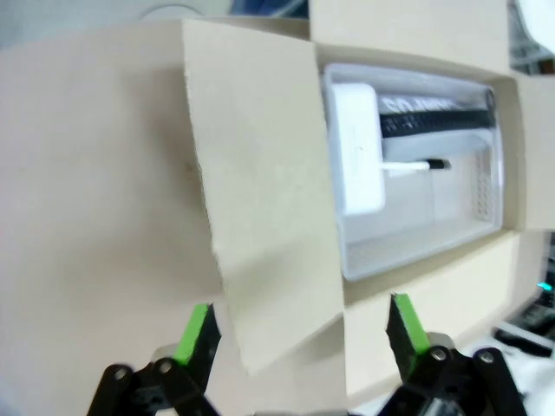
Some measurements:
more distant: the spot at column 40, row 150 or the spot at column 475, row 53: the spot at column 475, row 53
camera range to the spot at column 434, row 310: 34.3cm
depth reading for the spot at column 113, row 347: 31.1cm
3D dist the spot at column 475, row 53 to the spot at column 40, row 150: 52.2cm
